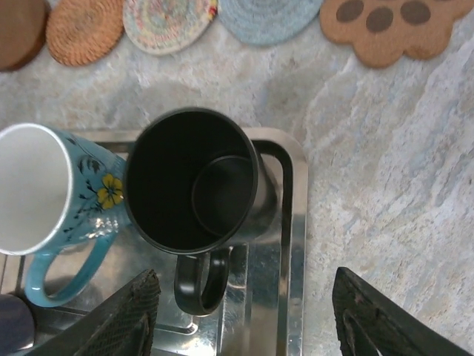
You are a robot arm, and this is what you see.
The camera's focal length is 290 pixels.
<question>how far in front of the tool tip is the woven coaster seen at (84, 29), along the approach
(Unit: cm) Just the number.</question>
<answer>28.8</answer>
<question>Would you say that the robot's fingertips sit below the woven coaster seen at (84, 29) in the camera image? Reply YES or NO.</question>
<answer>YES</answer>
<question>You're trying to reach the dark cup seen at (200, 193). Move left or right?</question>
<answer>left</answer>
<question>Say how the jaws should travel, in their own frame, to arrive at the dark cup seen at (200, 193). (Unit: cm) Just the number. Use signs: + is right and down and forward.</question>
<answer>-3.8, 4.9, 15.0</answer>
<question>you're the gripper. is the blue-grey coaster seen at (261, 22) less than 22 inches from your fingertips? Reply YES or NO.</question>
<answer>YES</answer>
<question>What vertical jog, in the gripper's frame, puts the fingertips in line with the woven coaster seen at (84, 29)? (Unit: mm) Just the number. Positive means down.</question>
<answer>-82</answer>
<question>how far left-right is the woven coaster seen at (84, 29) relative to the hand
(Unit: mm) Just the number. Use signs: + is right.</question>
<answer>-179</answer>
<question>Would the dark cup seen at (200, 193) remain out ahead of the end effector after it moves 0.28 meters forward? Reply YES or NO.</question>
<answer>NO</answer>
